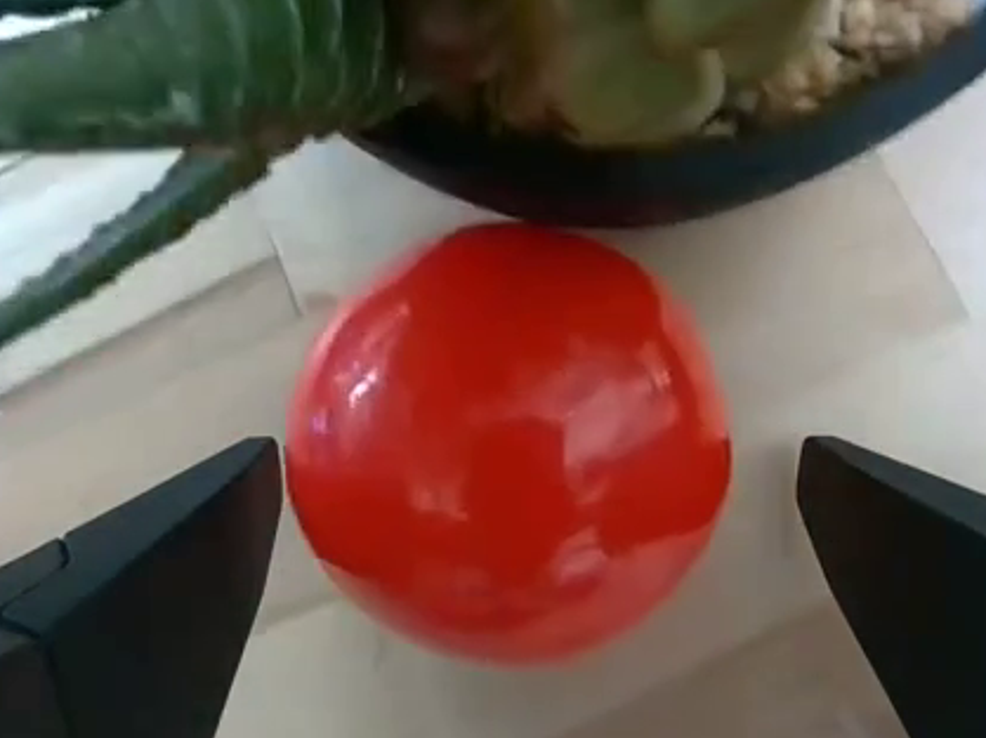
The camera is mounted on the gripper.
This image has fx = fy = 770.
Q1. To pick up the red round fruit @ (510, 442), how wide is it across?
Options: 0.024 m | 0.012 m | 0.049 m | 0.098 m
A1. 0.049 m

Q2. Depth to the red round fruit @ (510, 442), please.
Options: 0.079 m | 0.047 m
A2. 0.079 m

